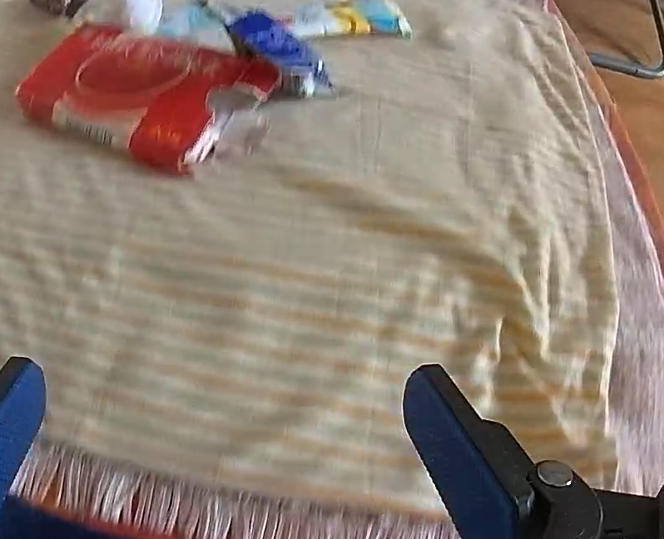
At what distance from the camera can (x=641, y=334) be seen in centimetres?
23.7

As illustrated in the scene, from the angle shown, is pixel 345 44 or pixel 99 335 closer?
pixel 99 335

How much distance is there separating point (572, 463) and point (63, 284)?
9.46 inches

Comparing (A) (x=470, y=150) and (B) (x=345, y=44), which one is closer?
(A) (x=470, y=150)

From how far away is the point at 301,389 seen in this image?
20.6 centimetres

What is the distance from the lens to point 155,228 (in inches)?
9.34

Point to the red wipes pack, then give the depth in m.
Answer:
(133,98), 0.257 m

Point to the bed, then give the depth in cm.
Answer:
(299, 277), 23.1 cm

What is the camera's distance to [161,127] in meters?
0.250

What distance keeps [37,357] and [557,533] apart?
8.15 inches

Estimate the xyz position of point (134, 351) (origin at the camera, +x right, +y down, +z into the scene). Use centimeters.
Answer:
(-8.2, 3.6, 20.4)

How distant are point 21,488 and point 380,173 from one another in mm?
234

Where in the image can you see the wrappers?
[300, 27]

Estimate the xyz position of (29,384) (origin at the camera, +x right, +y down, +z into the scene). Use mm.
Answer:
(-63, 26, 93)

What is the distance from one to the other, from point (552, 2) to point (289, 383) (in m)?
0.485

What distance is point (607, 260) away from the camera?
10.23 inches

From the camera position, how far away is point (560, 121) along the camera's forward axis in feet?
1.083

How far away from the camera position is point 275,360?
0.212 metres

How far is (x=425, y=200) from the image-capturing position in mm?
266
